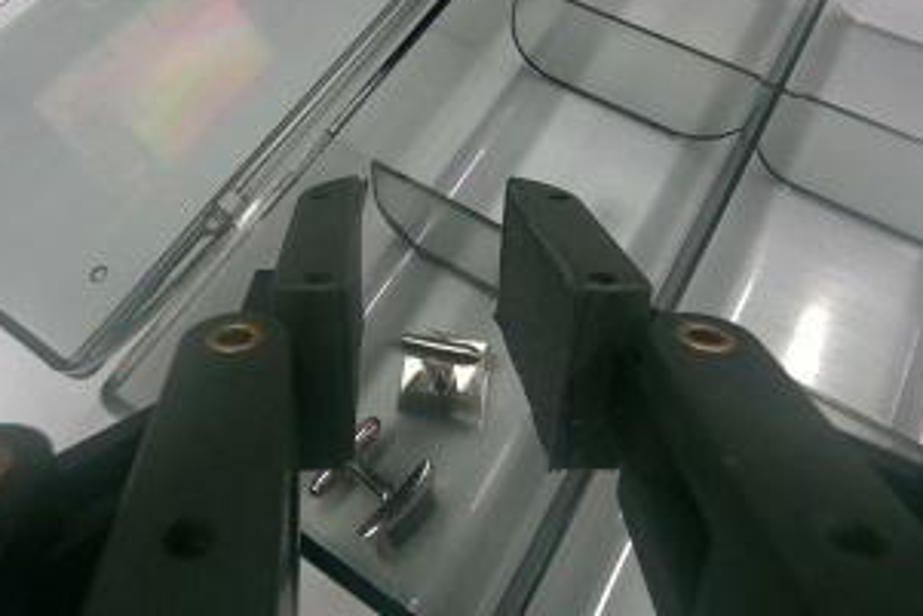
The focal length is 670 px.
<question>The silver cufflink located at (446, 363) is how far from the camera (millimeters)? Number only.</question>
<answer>120</answer>
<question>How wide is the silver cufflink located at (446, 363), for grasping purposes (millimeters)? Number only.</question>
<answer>16</answer>
